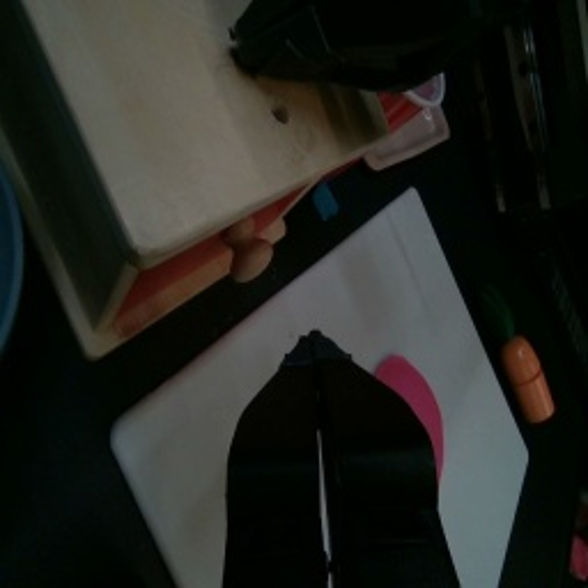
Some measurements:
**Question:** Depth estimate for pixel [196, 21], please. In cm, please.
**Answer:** 12.2cm

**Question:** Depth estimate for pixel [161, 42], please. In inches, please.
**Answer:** 4.4in

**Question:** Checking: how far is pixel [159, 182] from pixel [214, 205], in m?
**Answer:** 0.017m

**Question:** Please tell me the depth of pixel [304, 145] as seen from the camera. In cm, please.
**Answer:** 14.5cm

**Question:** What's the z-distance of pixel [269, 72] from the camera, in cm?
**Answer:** 13.2cm

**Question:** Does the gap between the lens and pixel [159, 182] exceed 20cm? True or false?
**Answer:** false

